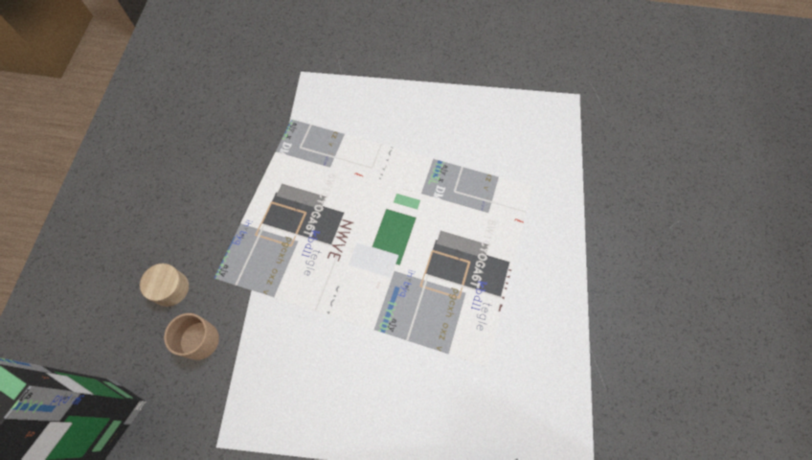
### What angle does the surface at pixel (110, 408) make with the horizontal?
Roughly 90°

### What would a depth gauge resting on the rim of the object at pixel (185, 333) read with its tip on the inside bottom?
Roughly 32 mm

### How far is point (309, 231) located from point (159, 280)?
Roughly 157 mm

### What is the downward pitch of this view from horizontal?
Roughly 68°

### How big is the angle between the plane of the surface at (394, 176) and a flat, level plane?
Roughly 0°

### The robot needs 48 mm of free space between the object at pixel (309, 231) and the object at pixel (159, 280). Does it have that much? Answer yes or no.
No

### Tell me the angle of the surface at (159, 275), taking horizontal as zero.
Roughly 0°

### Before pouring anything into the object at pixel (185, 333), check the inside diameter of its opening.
Roughly 36 mm

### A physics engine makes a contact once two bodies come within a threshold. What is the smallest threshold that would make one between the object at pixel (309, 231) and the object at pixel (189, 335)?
Roughly 45 mm

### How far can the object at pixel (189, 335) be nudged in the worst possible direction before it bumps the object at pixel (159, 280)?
Roughly 29 mm

